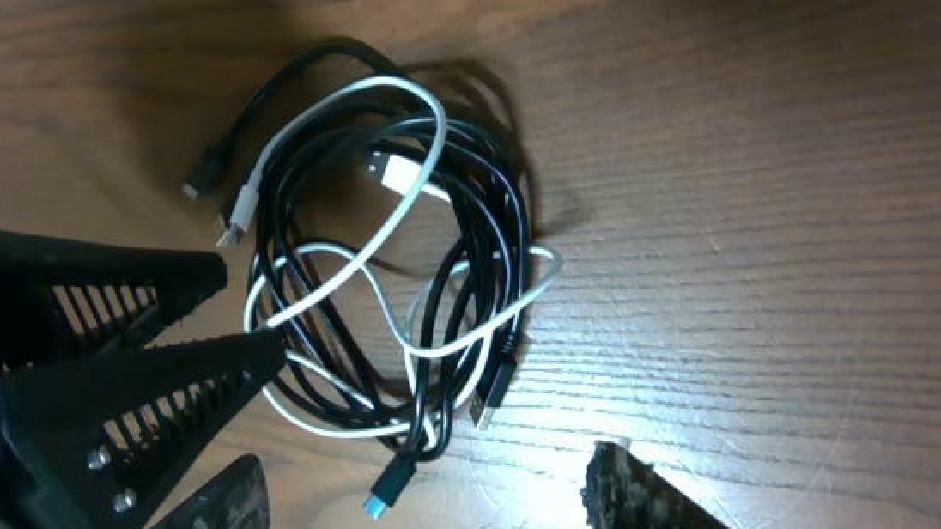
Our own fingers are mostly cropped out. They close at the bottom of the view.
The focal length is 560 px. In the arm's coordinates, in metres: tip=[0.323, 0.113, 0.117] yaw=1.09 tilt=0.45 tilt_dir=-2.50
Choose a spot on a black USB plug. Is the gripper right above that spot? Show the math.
Black USB plug: pixel (394, 480)
Spot straight below the gripper: (552, 326)
Error right in the picture ≈ -0.054 m
Error up in the picture ≈ -0.064 m
Picture right, in the arm's axes = (cos(yaw), sin(yaw)) = (cos(1.09), sin(1.09)) = (0.462, 0.887)
Picture up, in the arm's axes = (-sin(yaw), cos(yaw)) = (-0.887, 0.462)
Move = error right * picture right + error up * picture up = -0.054 * (0.462, 0.887) + (-0.064) * (-0.887, 0.462) = (0.032, -0.077) m
New position = tip + move = (0.323, 0.113) + (0.032, -0.077) = (0.355, 0.036) m
Distance to move = sqrt(0.032^2 + (-0.077)^2) = 0.083 m
Lined up (within 0.02 m)? 0.083 >= 0.02, so no
